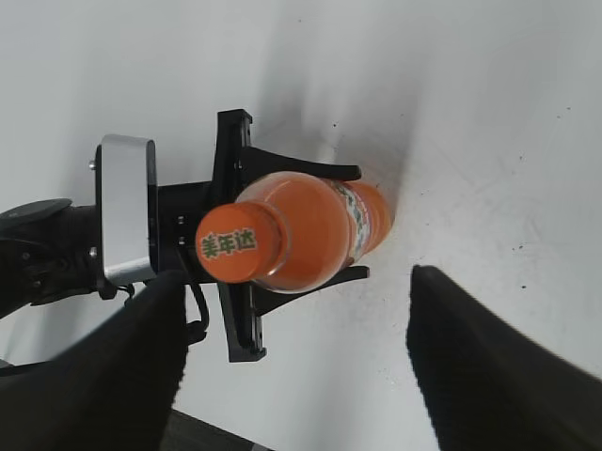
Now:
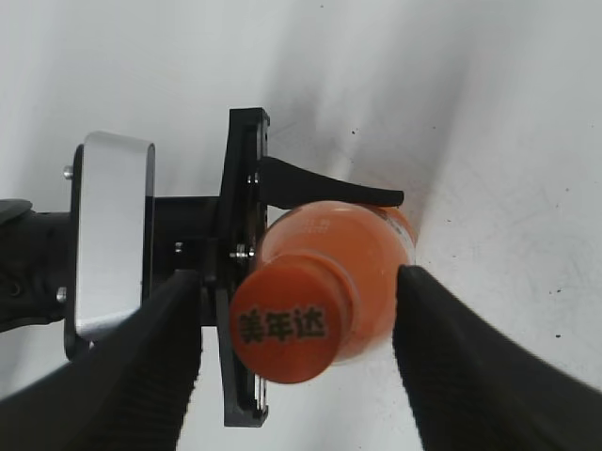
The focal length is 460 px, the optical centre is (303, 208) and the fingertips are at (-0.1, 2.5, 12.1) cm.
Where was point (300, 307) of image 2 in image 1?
[238, 230]
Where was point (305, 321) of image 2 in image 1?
[242, 239]
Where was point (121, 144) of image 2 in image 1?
[127, 142]
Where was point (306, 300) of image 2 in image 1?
[242, 225]
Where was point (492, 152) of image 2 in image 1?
[454, 131]
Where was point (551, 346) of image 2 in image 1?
[518, 296]
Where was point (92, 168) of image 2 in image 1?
[108, 161]
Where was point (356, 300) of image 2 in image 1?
[287, 232]
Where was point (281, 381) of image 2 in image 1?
[230, 279]
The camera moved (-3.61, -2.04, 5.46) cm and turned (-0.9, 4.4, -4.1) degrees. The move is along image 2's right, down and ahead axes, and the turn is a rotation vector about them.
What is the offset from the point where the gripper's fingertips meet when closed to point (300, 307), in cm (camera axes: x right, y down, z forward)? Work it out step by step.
In image 1: (238, 230)
Lens distortion: small
With the camera's turn undone = (238, 230) rotated by (0.9, -4.4, 4.1) degrees = (200, 217)
Disparity in x = 200 - 300 = -100 px
Pixels from centre = 200 - 303 = -103 px
Depth = (focal length * move right - pixels from centre * move ahead) / disparity = (460 * (-3.61) - (-103) * 5.46) / (-100) = (-1660.6 - (-562.38)) / (-100) = -1098.22 / (-100) = 11.0 cm
Right of the camera = (x - centre x) * depth / focal length = (300 - 303) * 11.0 / 460 = -0.1 cm
Down from the camera = (y - centre y) * depth / focal length = (307 - 208) * 11.0 / 460 = 2.4 cm
Offset = (right, down, depth) - fingertips = (-0.1, 2.4, 11.0) - (-0.1, 2.5, 12.1) = (0.0, -0.1, -1.1) cm
Between the fingers? yes
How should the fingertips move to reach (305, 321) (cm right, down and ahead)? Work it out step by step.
In image 1: (242, 239)
Lens distortion: small
With the camera's turn undone = (242, 239) rotated by (0.9, -4.4, 4.1) degrees = (204, 226)
Disparity in x = 204 - 305 = -101 px
Pixels from centre = 204 - 303 = -99 px
Depth = (focal length * move right - pixels from centre * move ahead) / disparity = (460 * (-3.61) - (-99) * 5.46) / (-101) = (-1660.6 - (-540.54)) / (-101) = -1120.06 / (-101) = 11.1 cm
Right of the camera = (x - centre x) * depth / focal length = (305 - 303) * 11.1 / 460 = 0.0 cm
Down from the camera = (y - centre y) * depth / focal length = (321 - 208) * 11.1 / 460 = 2.7 cm
Offset = (right, down, depth) - fingertips = (0.0, 2.7, 11.1) - (-0.1, 2.5, 12.1) = (0.1, 0.2, -1.0) cm
Between the fingers? yes
